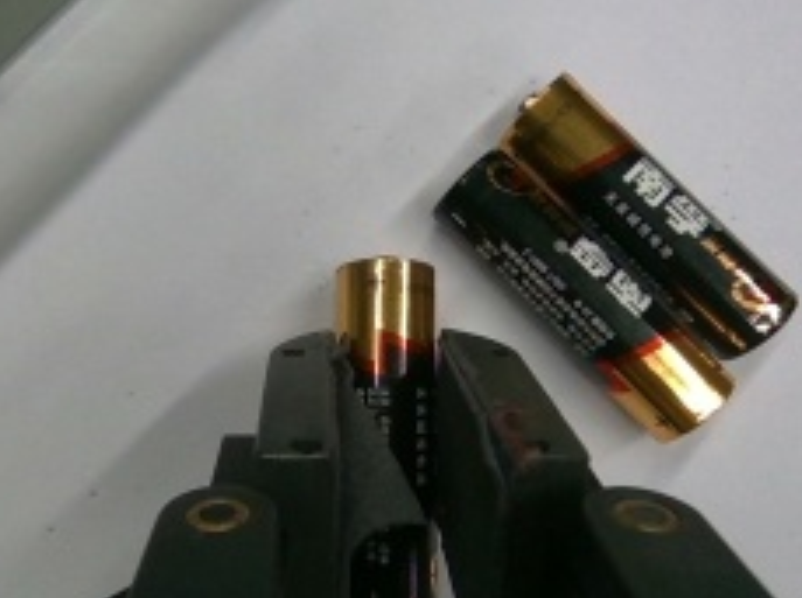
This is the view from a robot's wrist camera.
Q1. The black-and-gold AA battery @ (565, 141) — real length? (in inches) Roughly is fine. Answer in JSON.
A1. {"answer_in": 2}

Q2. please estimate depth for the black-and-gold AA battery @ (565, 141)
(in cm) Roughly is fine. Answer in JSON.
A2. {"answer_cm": 11}

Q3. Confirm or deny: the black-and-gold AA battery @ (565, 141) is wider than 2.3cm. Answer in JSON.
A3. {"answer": false}

